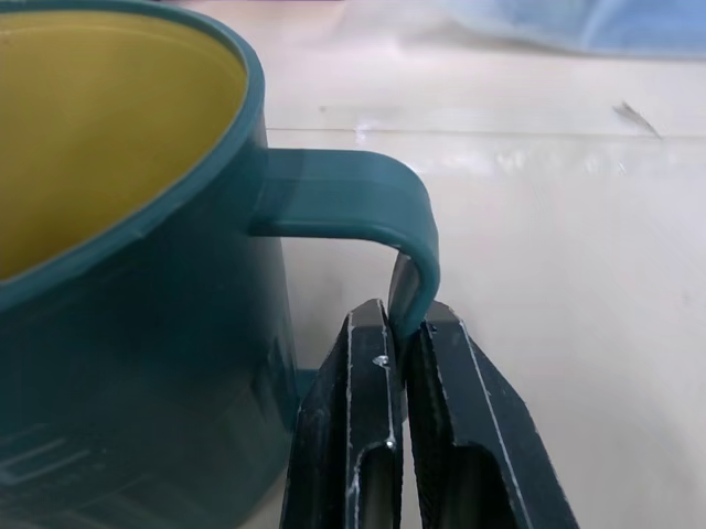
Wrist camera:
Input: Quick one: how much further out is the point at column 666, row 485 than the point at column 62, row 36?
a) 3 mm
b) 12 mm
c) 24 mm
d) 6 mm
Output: c)
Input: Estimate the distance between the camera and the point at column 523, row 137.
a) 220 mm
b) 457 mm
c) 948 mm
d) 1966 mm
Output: a)
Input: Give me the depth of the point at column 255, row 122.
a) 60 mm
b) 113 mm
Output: a)
